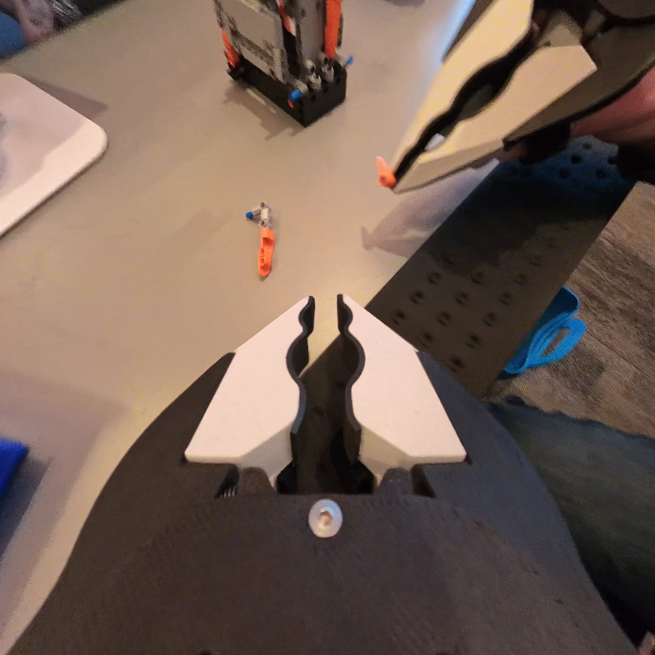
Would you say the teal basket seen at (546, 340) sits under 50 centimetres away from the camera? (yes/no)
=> no
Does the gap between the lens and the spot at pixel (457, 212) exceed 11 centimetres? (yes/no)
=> yes
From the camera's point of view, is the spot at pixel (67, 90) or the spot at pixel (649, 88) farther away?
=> spot at pixel (67, 90)
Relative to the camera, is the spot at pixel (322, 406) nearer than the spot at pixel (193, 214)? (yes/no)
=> yes
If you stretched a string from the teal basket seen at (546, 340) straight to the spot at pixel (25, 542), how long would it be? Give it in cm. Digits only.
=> 104.7
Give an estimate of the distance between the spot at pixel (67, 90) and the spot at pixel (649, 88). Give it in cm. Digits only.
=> 46.6
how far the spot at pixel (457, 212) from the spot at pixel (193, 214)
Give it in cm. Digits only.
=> 22.3
